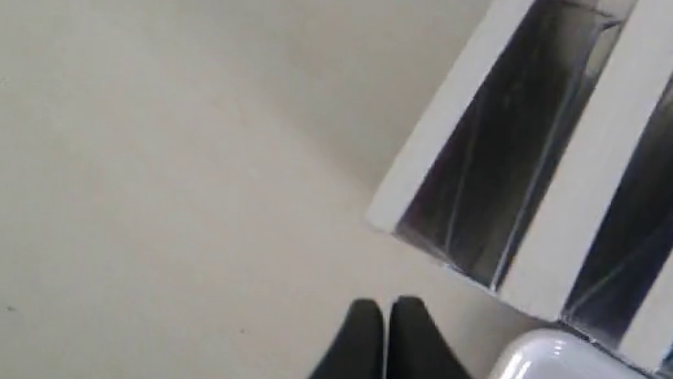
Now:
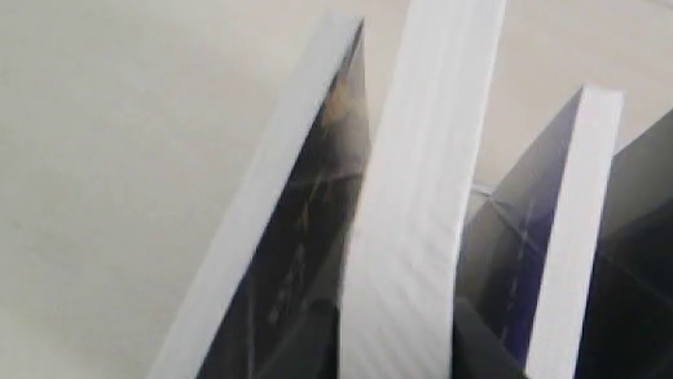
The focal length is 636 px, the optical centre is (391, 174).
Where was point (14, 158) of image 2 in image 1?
out of view
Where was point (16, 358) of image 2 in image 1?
[272, 141]
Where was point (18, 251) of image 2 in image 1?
[276, 56]
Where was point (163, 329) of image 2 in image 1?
[385, 134]
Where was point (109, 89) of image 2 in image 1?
out of view
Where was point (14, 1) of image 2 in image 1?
out of view
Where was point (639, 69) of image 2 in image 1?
out of view
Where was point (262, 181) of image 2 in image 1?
out of view
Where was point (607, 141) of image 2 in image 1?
out of view
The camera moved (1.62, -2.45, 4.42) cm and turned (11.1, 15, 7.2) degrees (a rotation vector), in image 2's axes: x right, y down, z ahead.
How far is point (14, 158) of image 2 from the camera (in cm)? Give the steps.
Same point in image 1: out of view, so can't triangulate
Estimated depth: about 38.8 cm
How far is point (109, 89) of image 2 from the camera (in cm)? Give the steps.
Same point in image 1: out of view, so can't triangulate
Estimated depth: about 40.7 cm
